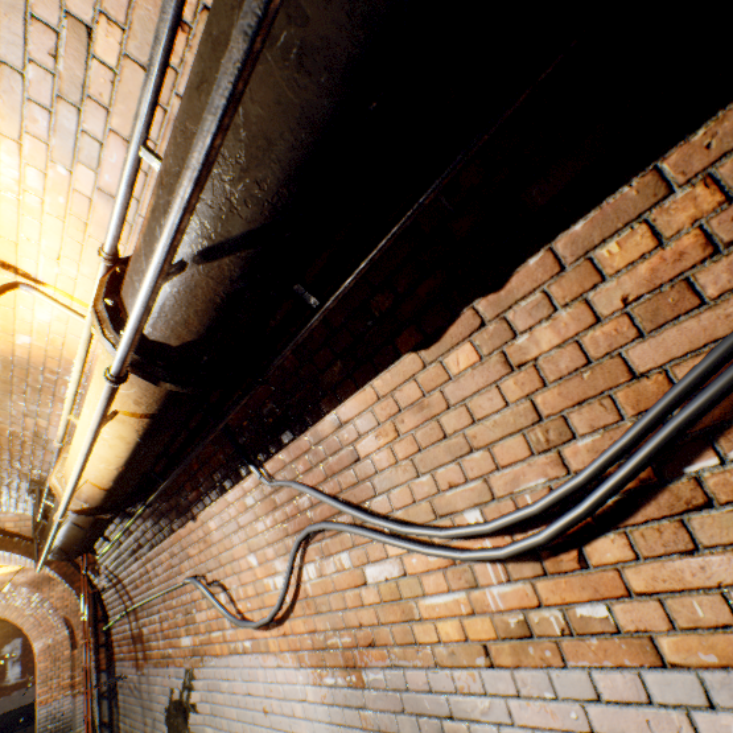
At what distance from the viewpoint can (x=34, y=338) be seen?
9.47ft

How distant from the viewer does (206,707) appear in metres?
3.83

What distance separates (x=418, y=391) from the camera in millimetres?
1722

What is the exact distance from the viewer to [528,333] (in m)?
1.35

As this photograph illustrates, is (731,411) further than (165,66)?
No

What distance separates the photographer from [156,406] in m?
1.77

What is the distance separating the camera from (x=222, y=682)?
3.56m

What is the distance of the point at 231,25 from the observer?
2.59 feet

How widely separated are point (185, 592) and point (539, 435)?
416 cm

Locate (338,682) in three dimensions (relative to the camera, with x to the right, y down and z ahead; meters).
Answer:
(-0.15, 1.72, 2.30)

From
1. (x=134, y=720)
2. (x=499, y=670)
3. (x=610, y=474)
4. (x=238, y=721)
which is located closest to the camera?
(x=610, y=474)

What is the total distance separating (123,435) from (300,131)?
5.61ft

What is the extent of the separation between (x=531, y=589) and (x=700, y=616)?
49cm

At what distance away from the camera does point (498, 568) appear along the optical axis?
1.52m

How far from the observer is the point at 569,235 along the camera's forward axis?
3.94 feet

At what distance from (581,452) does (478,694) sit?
1.07m

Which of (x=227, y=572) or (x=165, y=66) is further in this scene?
(x=227, y=572)

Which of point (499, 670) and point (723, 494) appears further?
point (499, 670)

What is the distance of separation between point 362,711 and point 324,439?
1395 millimetres

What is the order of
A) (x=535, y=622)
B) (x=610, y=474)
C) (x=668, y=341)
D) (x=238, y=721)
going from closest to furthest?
(x=668, y=341) → (x=610, y=474) → (x=535, y=622) → (x=238, y=721)

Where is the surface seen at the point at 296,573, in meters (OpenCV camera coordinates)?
(-0.42, 1.28, 2.61)

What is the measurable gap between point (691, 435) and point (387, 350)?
3.49 ft

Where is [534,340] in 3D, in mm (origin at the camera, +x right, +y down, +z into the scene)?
(546, -85, 1345)
